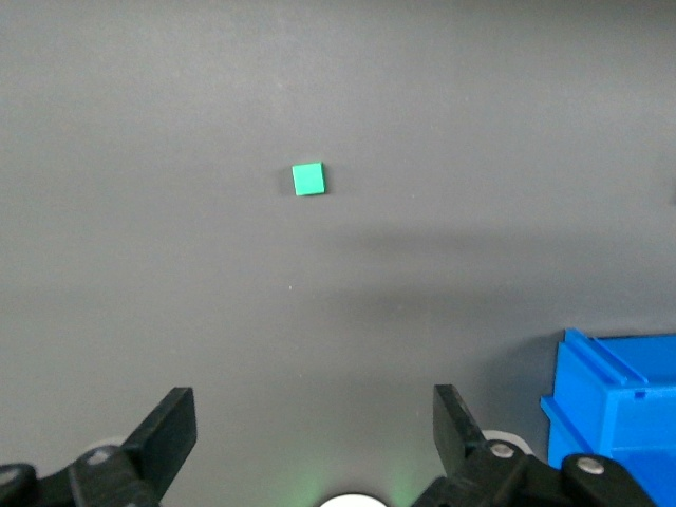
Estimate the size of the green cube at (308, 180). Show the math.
Actual span ≈ 3.8 cm
Endpoints: (307, 164), (310, 194)
Apparent span = √((310 - 307)² + (194 - 164)²) = 30 px
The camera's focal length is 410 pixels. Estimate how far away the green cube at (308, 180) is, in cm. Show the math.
Distance = focal length × actual span / apparent span = 410 × 3.8 / 30 = 51.9 cm
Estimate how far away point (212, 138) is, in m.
0.526
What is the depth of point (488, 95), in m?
0.507
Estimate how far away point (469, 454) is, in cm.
11.1
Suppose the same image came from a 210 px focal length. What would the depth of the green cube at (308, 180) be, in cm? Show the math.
Distance = focal length × actual span / apparent span = 210 × 3.8 / 30 = 26.6 cm
